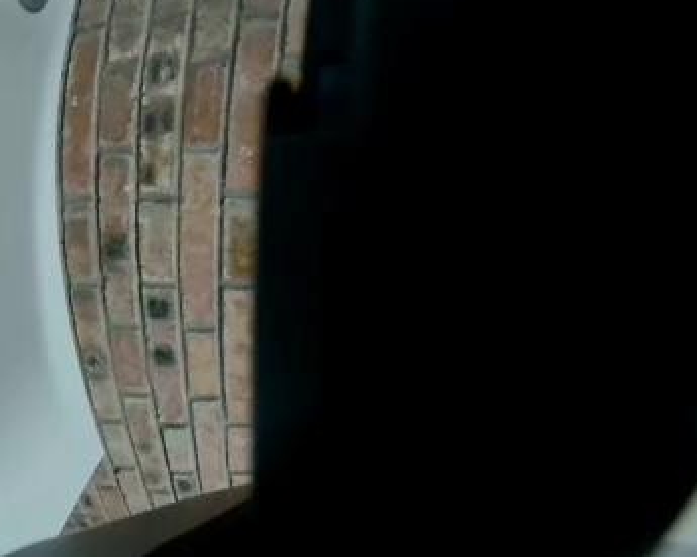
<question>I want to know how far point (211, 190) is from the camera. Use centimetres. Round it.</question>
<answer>44 cm</answer>
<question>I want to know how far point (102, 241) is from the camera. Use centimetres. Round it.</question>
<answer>40 cm</answer>
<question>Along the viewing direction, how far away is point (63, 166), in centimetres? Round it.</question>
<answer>37 cm</answer>
